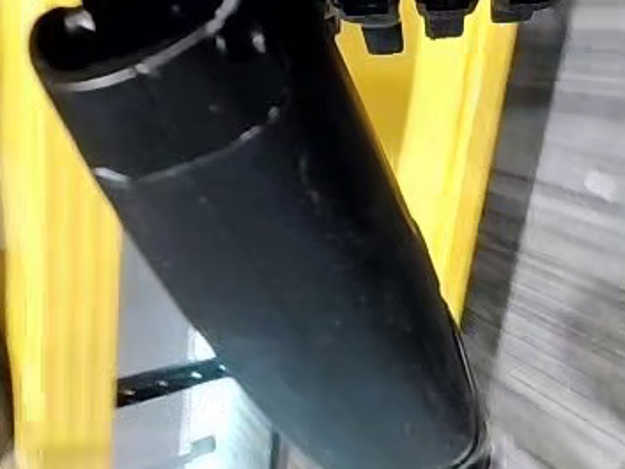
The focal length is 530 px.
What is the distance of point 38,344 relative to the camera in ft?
1.28

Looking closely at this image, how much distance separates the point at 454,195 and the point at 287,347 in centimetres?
51.5

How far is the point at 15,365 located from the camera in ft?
1.46

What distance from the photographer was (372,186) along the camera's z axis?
6.4 cm

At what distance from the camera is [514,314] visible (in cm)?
74.6

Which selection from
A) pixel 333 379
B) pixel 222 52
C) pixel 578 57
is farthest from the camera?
pixel 578 57

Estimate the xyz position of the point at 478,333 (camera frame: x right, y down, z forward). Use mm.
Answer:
(257, 152, 803)

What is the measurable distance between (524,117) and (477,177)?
203 mm

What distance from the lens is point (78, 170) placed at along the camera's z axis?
361 millimetres

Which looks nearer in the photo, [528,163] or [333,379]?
[333,379]

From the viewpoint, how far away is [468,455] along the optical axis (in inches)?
3.66

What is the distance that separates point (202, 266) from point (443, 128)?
0.52 meters

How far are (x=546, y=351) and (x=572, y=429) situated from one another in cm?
10.3

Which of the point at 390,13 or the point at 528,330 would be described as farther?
the point at 528,330

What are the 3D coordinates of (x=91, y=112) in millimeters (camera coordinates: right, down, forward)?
(-21, -12, 53)

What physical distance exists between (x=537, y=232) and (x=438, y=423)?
684 millimetres

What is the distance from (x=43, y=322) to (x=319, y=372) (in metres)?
0.36

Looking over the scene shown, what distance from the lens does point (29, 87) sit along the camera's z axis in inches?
13.53

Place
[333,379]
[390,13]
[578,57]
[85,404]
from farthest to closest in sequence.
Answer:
[578,57]
[85,404]
[390,13]
[333,379]

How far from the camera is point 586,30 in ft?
2.00

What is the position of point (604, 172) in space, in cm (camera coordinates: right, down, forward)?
(36.6, -7.7, 61.5)

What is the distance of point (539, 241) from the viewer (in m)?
0.70

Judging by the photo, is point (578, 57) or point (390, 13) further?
point (578, 57)
